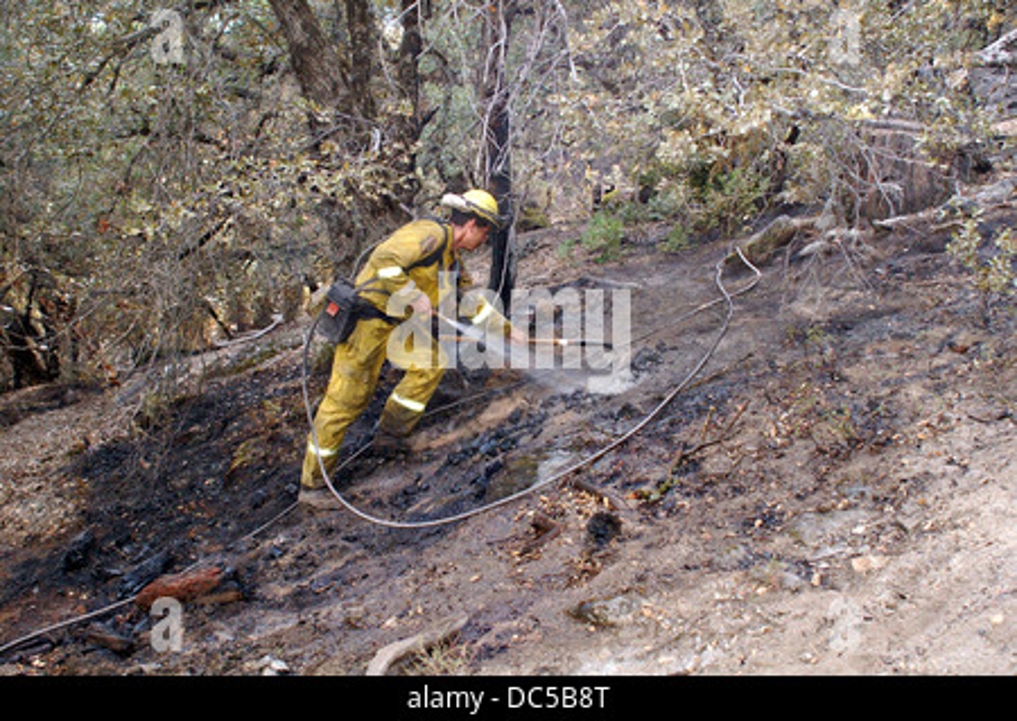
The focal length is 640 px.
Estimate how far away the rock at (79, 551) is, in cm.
410.5
